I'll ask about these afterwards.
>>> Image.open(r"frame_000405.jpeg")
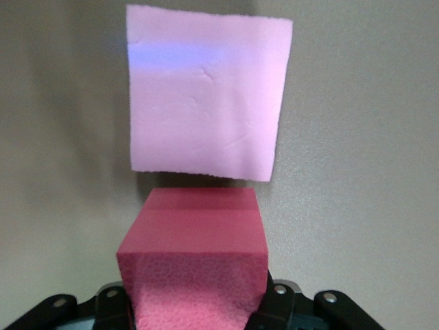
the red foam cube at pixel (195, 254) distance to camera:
10.0 centimeters
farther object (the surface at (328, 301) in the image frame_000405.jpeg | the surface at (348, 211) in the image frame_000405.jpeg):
the surface at (348, 211) in the image frame_000405.jpeg
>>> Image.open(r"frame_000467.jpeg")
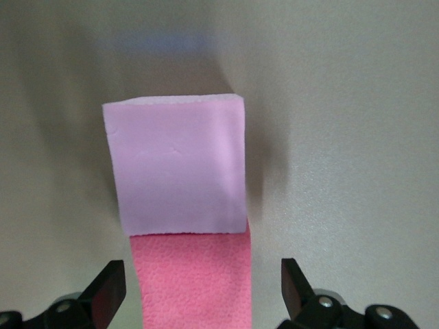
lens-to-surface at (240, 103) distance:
11.0 centimeters
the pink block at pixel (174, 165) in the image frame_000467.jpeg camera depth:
11.8 centimeters
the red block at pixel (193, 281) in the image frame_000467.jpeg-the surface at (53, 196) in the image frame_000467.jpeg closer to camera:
the red block at pixel (193, 281) in the image frame_000467.jpeg
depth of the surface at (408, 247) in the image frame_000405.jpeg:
18.8 centimeters
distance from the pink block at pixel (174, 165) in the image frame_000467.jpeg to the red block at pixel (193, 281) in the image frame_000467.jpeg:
6.1 centimeters
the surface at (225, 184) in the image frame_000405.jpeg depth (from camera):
17.5 centimeters
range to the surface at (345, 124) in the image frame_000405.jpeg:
16.3 centimeters
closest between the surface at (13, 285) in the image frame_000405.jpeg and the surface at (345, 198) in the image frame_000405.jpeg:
the surface at (345, 198) in the image frame_000405.jpeg
